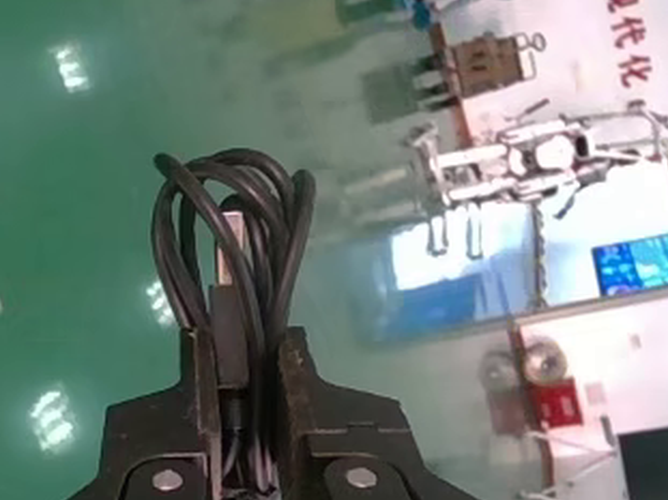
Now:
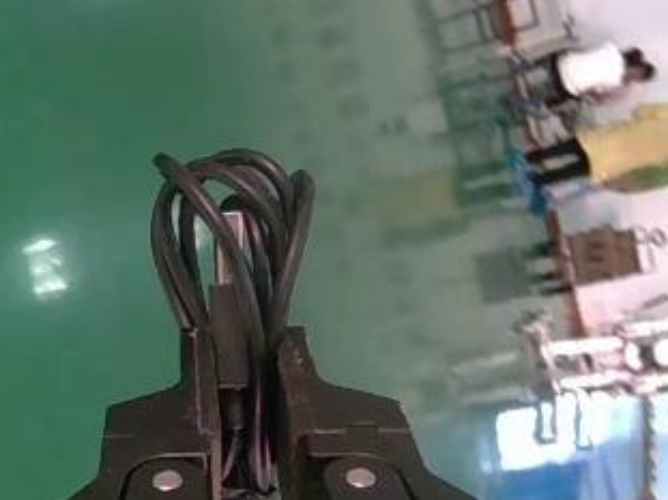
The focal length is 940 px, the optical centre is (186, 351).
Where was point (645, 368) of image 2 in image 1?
[528, 172]
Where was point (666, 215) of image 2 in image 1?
[546, 19]
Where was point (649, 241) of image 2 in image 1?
[530, 46]
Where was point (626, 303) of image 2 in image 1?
[509, 111]
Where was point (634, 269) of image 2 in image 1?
[517, 76]
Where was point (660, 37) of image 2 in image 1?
out of view
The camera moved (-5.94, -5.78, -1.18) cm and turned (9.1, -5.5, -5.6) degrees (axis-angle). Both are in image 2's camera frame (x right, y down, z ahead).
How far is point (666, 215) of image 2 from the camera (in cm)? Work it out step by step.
Match in image 1: (546, 19)
Lens distortion: small
Without the rotation = (546, 19) rotated by (-9.1, 5.5, 5.6) degrees = (661, 209)
Disparity in y = 209 - 215 = -6 px, too small to triangulate
Depth: about 721.2 cm
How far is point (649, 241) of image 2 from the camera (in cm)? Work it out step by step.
Match in image 1: (530, 46)
Lens distortion: small
Without the rotation = (530, 46) rotated by (-9.1, 5.5, 5.6) degrees = (643, 234)
Disparity in y = 234 - 241 = -7 px, too small to triangulate
Depth: about 725.2 cm
